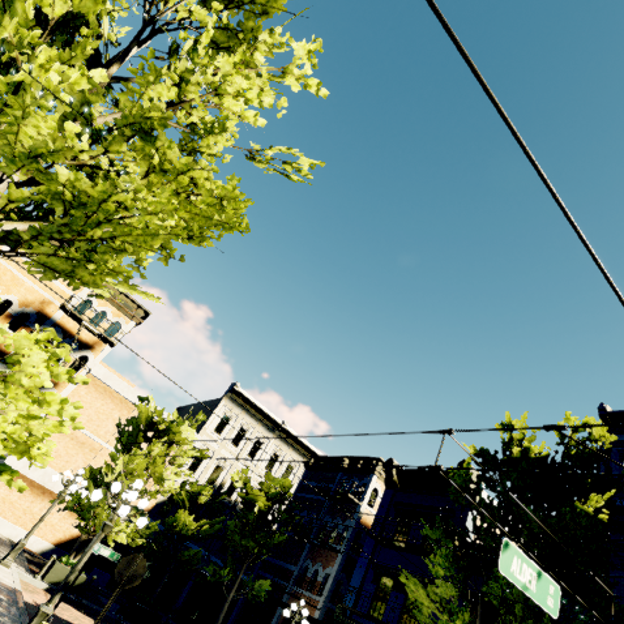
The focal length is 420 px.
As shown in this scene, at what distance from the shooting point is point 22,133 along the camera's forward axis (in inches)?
159

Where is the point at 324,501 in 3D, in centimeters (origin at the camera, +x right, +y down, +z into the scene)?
(93, 1191, 2622)

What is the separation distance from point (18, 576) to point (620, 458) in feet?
74.3

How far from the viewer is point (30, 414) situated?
16.5 ft

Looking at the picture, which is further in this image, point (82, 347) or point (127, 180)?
point (82, 347)

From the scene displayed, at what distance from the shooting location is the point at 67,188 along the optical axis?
15.1 ft

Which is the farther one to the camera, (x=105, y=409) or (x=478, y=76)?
(x=105, y=409)

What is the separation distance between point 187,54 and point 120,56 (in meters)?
1.00

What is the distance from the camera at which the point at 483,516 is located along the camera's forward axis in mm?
12238

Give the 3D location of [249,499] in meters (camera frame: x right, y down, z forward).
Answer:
(-3.00, 9.49, 21.51)

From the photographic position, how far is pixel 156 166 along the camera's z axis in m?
5.36

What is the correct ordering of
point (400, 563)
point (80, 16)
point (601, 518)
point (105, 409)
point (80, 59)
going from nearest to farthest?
1. point (80, 59)
2. point (80, 16)
3. point (601, 518)
4. point (400, 563)
5. point (105, 409)

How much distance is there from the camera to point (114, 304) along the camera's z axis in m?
25.4

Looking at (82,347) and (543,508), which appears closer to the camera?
(543,508)

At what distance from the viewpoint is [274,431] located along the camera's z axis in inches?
1295

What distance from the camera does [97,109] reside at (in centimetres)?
649

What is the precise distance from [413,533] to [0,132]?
21.2 meters

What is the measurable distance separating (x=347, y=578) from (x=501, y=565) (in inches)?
757

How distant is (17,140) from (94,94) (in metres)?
0.92

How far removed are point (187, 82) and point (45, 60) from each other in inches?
75.0

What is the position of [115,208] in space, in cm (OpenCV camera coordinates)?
(-219, -117, 493)

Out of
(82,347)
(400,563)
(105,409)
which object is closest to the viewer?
(400,563)

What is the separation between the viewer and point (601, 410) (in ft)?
53.6
